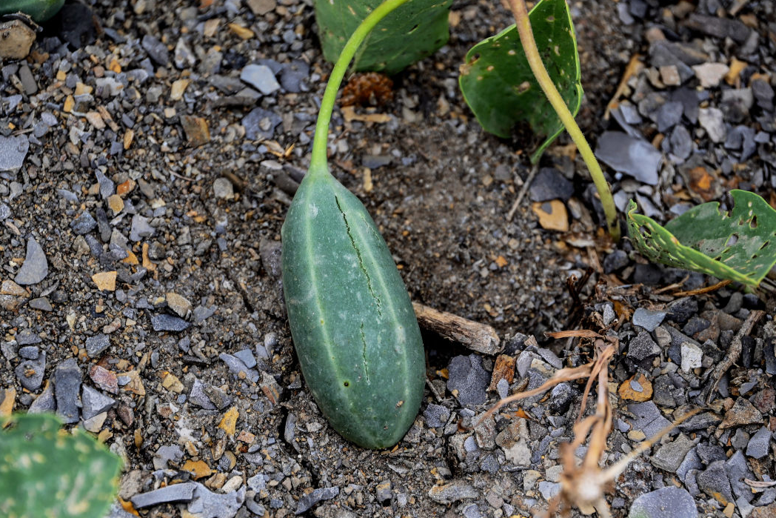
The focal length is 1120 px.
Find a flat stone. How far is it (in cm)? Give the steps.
Position in the image: (719, 27)
Endpoints: (686, 20), (750, 34)
Apparent size = √((750 - 686)² + (34 - 20)²) = 66 px
True size ≈ 1.4 cm
Distance = focal length × true size / apparent size = 1120 × 1.4 / 66 = 23.8 cm
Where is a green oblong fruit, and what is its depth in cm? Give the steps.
Position in the image: (350, 316)
Endpoints: (312, 169), (386, 445)
Apparent size = √((386 - 312)² + (445 - 169)²) = 286 px
True size ≈ 4.8 cm
Distance = focal length × true size / apparent size = 1120 × 4.8 / 286 = 18.8 cm
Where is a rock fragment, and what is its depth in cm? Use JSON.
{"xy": [3, 42], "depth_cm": 20.9}
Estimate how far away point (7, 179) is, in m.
0.202
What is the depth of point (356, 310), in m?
0.186
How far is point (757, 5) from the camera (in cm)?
24.4
